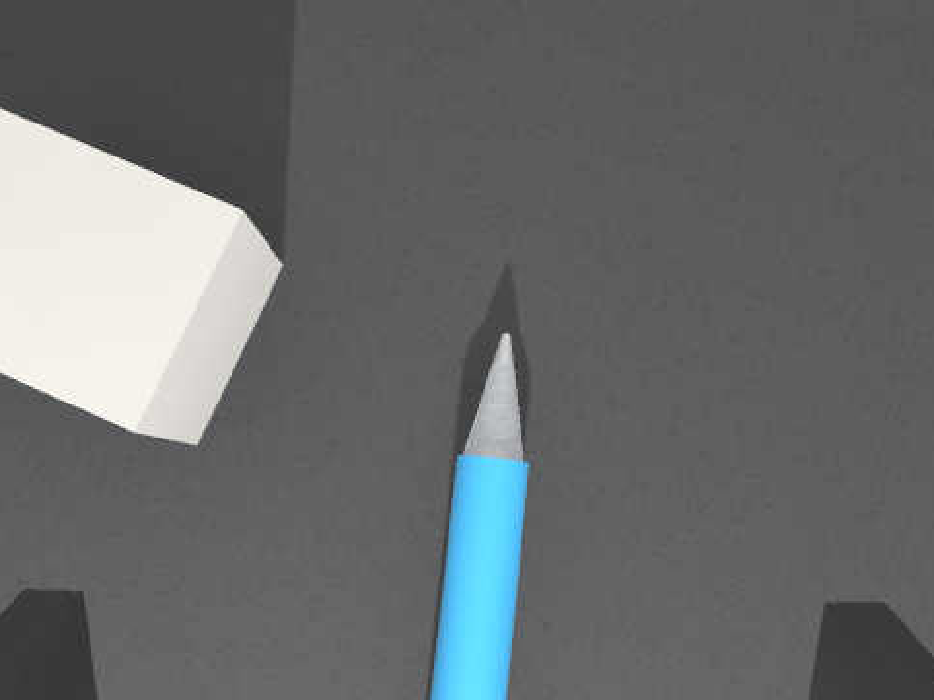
Query: How far does the hand need to go straight ahead to be even with the marker located at <483, 547> (mm)? Reply in plain English.
Result: 74 millimeters from the fingertips.
Query: How far must I push the gripper forward so the fingertips line up with the block located at <76, 275> (mm)? Reply in plain English.
Result: About 76 millimeters, forward only.
Query: What is the distance that the fingertips are from point <154, 20> (mm)? Reply in plain English.
Result: Point <154, 20> is 193 millimeters away.
Query: Does the hand's line of travel pass the marker located at <483, 547> at a distance of 10 millimeters or less?
Result: No.
Query: Which way should I jog the tool to line it up with the block located at <76, 275>, left or right? Reply in plain English.
Result: I'm going with left.
Query: Is point <516, 294> positioned less than 55 millimeters from the arm's fingertips?
Result: No.
Query: Distance from the end of the fingers to point <115, 185>, please. [mm] Reply in plain English.
Result: It's 122 millimeters.
Query: From the end effector's own viewpoint, up or down to point at the block located at <76, 275>? Reply in plain English.
Result: The gripper should go up.
